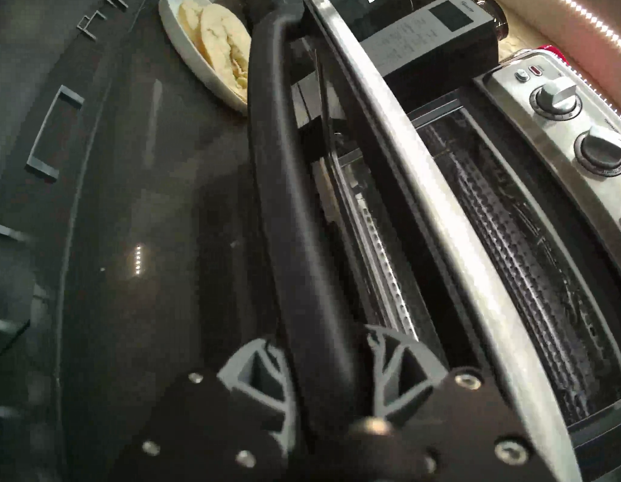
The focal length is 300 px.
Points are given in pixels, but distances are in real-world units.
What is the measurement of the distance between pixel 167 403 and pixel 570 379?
0.270m

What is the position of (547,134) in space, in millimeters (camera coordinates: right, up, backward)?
(215, 97, -230)

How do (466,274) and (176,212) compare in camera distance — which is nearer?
(466,274)

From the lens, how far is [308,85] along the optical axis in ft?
1.251

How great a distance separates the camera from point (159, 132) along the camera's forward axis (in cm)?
19.1

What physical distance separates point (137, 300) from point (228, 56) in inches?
9.98

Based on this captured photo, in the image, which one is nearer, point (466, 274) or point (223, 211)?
point (466, 274)

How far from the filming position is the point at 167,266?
0.502 feet

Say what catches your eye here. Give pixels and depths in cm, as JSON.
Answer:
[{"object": "black handle bar", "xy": [283, 197], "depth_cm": 10.5}]

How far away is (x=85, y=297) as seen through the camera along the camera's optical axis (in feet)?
0.360

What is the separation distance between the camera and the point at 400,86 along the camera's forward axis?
326mm

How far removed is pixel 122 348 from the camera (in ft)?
0.373

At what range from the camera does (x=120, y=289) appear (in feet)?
0.408

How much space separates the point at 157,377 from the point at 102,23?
20.21 inches

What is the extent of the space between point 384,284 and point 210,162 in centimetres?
18.0

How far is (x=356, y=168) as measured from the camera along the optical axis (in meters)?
0.333

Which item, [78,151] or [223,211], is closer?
[78,151]

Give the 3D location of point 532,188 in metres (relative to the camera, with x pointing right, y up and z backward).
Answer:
(0.200, 0.048, -0.237)
